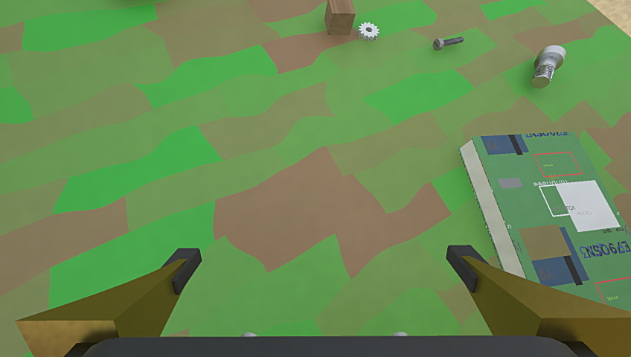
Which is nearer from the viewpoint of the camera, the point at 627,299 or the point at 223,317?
the point at 223,317

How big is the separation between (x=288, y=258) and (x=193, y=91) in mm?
211

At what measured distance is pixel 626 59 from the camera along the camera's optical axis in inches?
16.15

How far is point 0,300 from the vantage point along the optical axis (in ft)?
0.653

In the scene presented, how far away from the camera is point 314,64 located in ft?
1.072

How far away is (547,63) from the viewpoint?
13.62 inches

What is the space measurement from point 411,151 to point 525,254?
14.4cm

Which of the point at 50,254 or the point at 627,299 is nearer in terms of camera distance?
the point at 50,254

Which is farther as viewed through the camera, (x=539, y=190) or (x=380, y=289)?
(x=539, y=190)

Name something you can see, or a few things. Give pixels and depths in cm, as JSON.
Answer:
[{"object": "book", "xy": [551, 214], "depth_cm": 25.9}, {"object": "bolt", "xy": [441, 43], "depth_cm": 35.0}, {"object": "cube", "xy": [339, 17], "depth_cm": 32.7}, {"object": "gear", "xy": [367, 32], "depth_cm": 35.0}]

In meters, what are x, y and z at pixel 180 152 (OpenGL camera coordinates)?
(-0.137, 0.027, -0.262)

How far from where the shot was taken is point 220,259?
22.9 centimetres

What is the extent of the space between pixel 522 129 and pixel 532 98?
61 millimetres

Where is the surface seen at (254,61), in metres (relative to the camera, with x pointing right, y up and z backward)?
(-0.075, 0.143, -0.317)

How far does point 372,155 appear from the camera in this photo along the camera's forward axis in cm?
28.7

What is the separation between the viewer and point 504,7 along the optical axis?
0.422 m

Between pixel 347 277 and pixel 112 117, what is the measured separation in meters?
0.284

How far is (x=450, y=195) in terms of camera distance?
28.1cm
